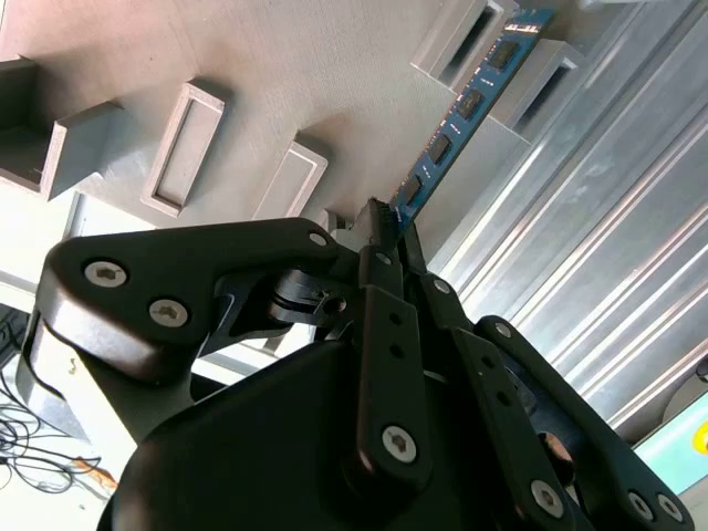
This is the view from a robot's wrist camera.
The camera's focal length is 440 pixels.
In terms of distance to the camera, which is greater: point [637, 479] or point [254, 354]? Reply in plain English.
Of point [637, 479] and point [254, 354], the more remote from the camera is point [254, 354].

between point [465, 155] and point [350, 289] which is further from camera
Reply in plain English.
Comparing point [350, 289] and point [465, 155], the more distant object is point [465, 155].

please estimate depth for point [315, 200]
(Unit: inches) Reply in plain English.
The estimated depth of point [315, 200] from the camera is 8.2 inches.

